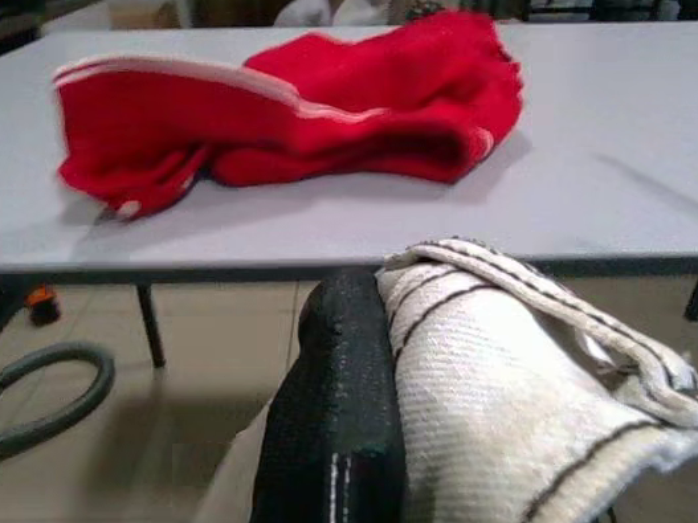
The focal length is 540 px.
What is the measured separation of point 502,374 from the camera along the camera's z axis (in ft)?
0.207

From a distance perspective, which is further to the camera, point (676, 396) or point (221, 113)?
point (221, 113)

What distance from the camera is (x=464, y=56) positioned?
1.471 feet

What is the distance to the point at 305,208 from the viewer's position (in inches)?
13.96

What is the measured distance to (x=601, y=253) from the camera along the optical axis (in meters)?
0.304

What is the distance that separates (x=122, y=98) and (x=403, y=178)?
0.621 feet

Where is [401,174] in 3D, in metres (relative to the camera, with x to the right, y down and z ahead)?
(0.038, -0.062, 0.385)

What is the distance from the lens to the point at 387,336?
0.073 metres

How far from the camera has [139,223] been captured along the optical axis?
0.341 metres

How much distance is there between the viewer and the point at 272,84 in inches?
13.19

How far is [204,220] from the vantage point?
0.344 m

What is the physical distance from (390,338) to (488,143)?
31.8 centimetres

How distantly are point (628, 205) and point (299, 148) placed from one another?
0.219 meters

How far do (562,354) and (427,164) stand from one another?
31.9cm

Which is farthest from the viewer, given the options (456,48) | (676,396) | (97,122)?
(456,48)

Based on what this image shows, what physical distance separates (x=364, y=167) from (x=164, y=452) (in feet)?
2.725

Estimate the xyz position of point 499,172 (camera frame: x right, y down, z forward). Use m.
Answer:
(0.109, -0.064, 0.391)

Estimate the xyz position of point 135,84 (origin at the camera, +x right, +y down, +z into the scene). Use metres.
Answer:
(-0.126, -0.105, 0.316)

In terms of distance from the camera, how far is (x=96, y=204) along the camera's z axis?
1.178 ft

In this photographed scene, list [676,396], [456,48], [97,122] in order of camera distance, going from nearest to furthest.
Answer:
[676,396] → [97,122] → [456,48]

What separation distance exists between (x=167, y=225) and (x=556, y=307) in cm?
30.2

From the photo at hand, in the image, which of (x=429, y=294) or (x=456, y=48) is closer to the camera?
(x=429, y=294)

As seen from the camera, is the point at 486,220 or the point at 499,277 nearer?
the point at 499,277
